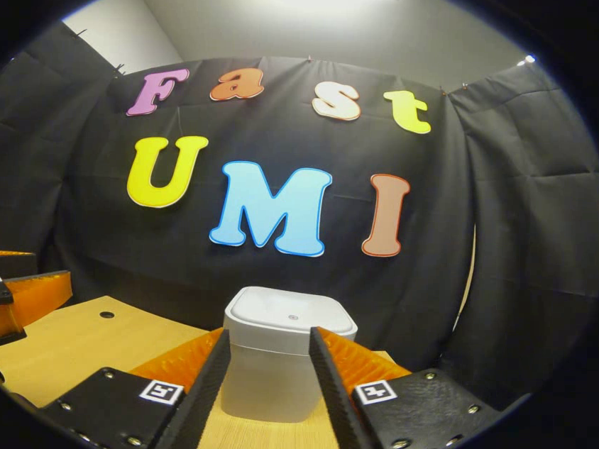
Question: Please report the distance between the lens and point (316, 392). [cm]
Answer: Point (316, 392) has a depth from the camera of 24.9 centimeters.

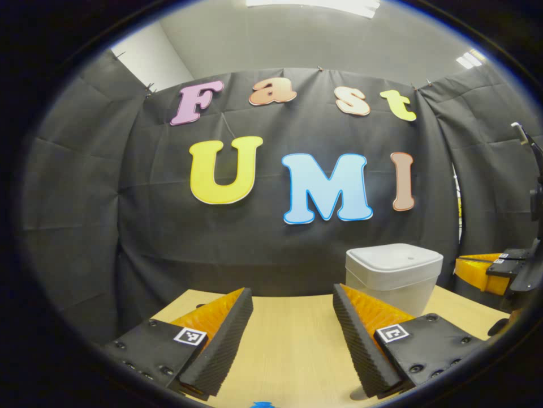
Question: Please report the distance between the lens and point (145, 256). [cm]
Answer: Point (145, 256) has a depth from the camera of 59.9 centimeters.

